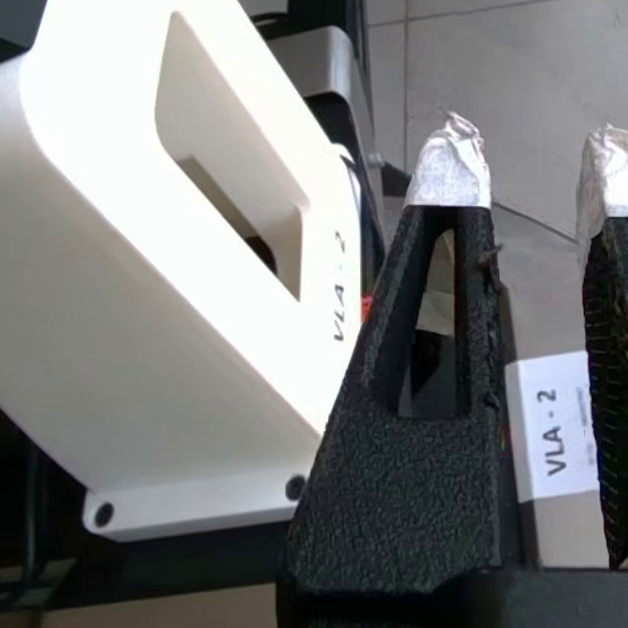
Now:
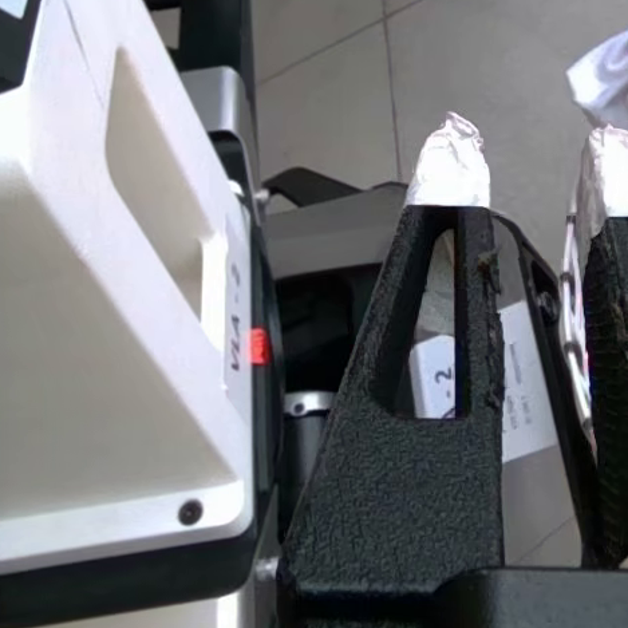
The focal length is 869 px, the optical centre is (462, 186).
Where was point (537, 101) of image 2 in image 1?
[561, 143]
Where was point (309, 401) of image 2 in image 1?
hidden
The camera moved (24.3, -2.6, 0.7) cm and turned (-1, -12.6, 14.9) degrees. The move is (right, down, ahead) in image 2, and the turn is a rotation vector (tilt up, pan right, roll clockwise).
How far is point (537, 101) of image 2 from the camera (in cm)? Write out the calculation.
In image 1: (561, 143)
Lens distortion: small
With the camera's turn undone = (561, 143) rotated by (1, 12.6, -14.9) degrees = (743, 75)
Shift in x = 743 − 537 = 206 px
Pixels from centre = 743 − 462 = 281 px
Depth = (focal length × move right − pixels from centre × move ahead) ÷ shift = (869 × 24.3 − 281 × 0.7) ÷ 206 = (21116.7 − 196.7) ÷ 206 = 20920 ÷ 206 = 101.6 cm
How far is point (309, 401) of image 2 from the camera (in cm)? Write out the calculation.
In image 1: hidden, so can't triangulate
Estimated depth ≈ 67.3 cm
